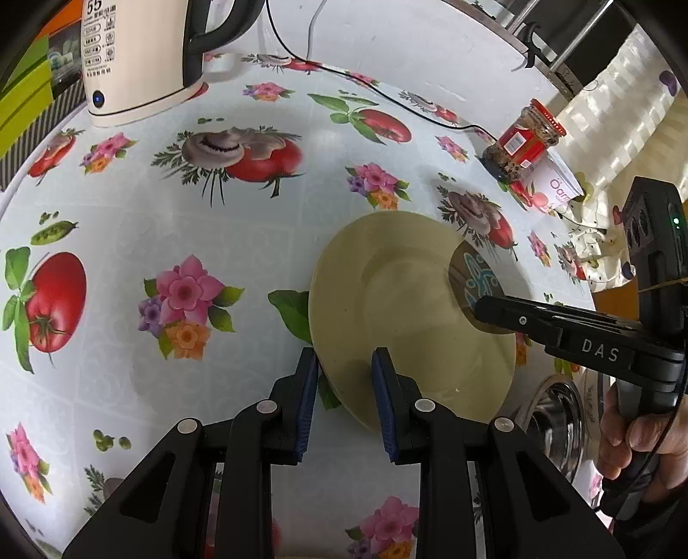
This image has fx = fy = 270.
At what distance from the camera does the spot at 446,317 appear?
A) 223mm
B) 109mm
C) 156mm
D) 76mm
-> C
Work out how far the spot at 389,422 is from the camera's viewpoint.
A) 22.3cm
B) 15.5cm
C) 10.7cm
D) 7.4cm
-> D
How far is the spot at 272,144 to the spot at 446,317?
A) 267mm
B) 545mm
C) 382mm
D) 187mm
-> D
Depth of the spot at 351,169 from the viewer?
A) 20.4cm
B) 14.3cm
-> A
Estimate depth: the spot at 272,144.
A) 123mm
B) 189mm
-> B
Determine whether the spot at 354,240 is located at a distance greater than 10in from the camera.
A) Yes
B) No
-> B
